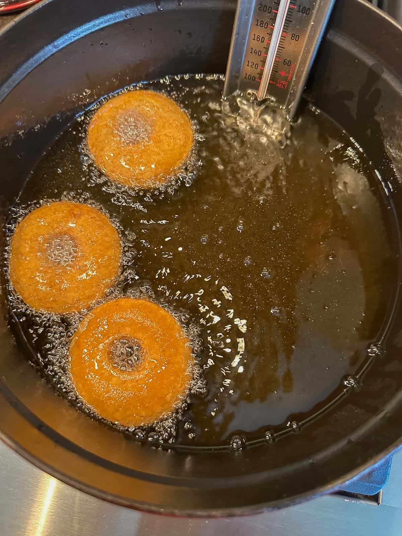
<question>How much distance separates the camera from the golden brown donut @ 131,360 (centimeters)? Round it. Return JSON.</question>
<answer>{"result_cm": 33}</answer>
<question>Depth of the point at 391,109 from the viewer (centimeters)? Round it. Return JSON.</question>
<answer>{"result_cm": 37}</answer>
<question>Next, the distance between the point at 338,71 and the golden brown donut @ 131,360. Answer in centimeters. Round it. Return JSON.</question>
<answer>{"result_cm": 25}</answer>
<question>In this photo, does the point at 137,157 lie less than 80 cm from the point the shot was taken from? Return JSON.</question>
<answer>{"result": true}</answer>
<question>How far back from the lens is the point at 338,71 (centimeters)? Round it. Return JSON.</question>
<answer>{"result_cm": 38}</answer>
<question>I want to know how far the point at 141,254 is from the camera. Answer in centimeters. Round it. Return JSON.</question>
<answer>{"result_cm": 37}</answer>
